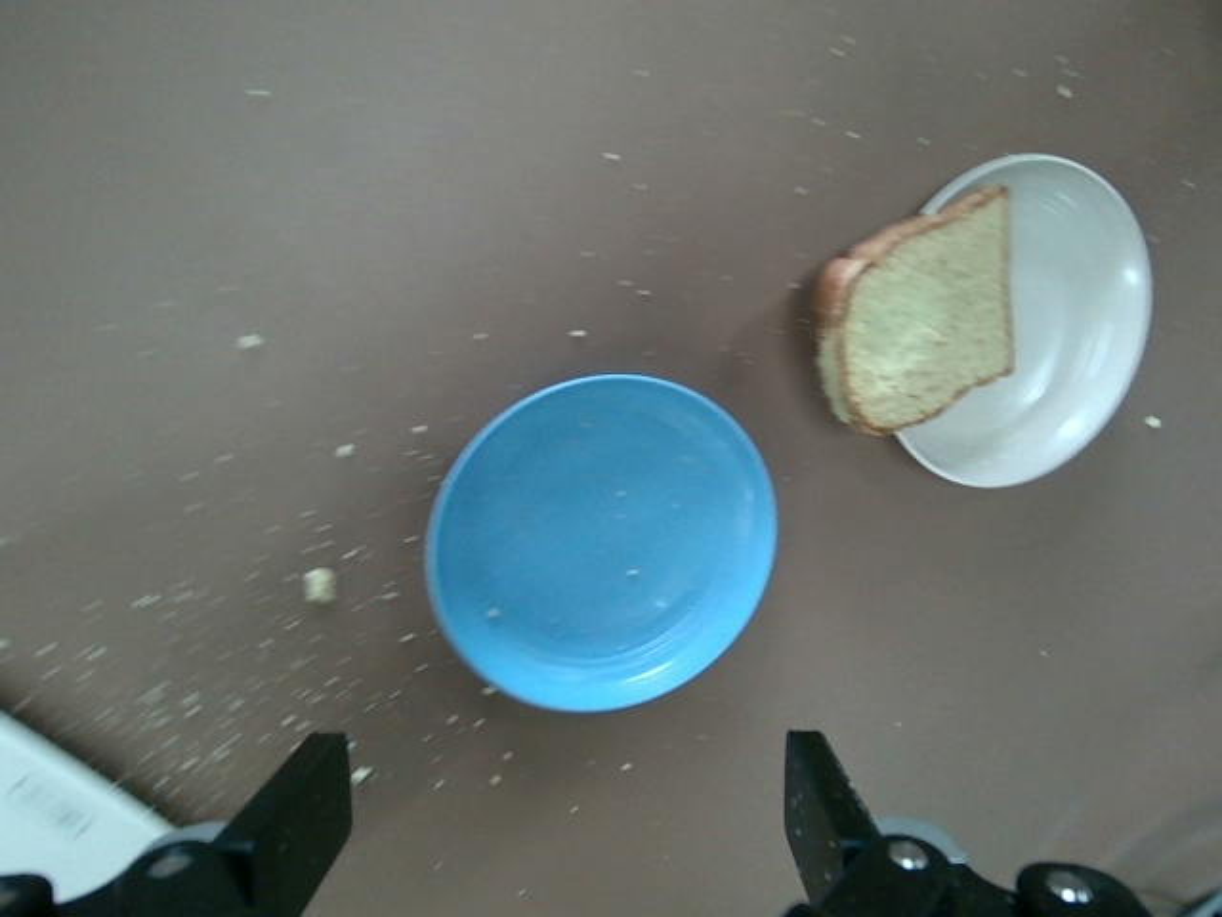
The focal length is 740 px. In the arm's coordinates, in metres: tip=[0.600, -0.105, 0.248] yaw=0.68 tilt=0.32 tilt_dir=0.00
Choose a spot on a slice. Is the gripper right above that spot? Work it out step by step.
Slice: at (913, 323)
Where the gripper would land: (483, 465)
Gap right in the image ≈ 0.233 m
Gap up in the image ≈ 0.065 m
Image right, in the arm's axes = (cos(yaw), sin(yaw)) = (cos(0.68), sin(0.68)) = (0.778, 0.629)
Image up, in the arm's axes = (-sin(yaw), cos(yaw)) = (-0.629, 0.778)
Move = gap right × image right + gap up × image up = 0.233 × (0.778, 0.629) + 0.065 × (-0.629, 0.778) = (0.140, 0.197) m
New position = tip + move = (0.600, -0.105) + (0.140, 0.197) = (0.740, 0.092) m
Length of the move = √(0.140² + 0.197²) = 0.242 m
Lined up (within 0.02 m)? 0.242 ≥ 0.02, so no
